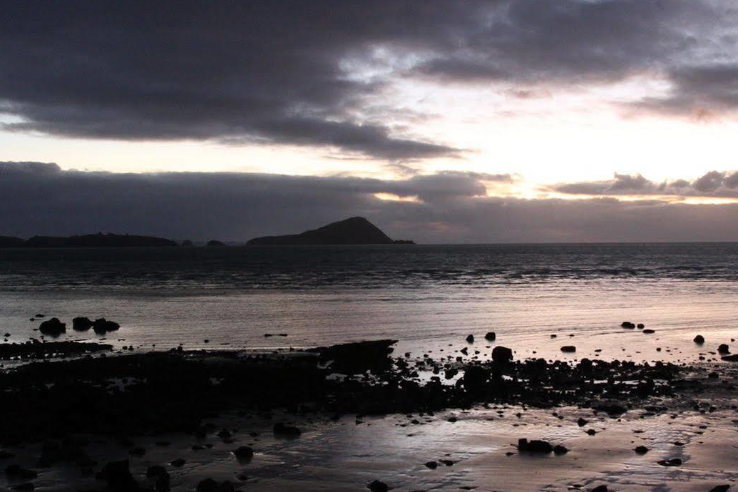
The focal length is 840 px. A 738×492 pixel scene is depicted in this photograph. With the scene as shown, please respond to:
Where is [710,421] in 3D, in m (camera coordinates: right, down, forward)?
(8.36, 4.30, 19.60)

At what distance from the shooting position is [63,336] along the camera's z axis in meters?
43.9

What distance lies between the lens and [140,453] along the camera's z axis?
60.0ft

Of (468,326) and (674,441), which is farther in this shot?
(468,326)

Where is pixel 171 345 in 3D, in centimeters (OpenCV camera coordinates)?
(-883, 460, 3951)

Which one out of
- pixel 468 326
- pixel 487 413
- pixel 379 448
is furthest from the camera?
pixel 468 326

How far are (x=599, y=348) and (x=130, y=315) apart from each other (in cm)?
3291

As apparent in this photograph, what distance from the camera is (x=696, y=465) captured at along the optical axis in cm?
1555

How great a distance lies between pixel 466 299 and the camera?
219 feet

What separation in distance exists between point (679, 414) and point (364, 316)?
106 feet

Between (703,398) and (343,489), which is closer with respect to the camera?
(343,489)

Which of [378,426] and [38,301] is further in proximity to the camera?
[38,301]

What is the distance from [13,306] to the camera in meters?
63.8

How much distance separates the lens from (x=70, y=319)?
52.7 metres

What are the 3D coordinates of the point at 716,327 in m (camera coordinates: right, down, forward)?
(18.09, 4.25, 41.99)

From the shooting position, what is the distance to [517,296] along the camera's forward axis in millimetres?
69288

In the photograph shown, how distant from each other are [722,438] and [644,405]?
4110mm

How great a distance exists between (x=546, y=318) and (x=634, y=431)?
103 ft

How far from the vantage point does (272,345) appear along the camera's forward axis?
38.4 metres

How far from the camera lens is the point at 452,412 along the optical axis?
22.0 m

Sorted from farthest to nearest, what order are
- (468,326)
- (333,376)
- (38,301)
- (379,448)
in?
(38,301) → (468,326) → (333,376) → (379,448)

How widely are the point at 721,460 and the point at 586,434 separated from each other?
137 inches

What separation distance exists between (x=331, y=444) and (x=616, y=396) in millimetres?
9051
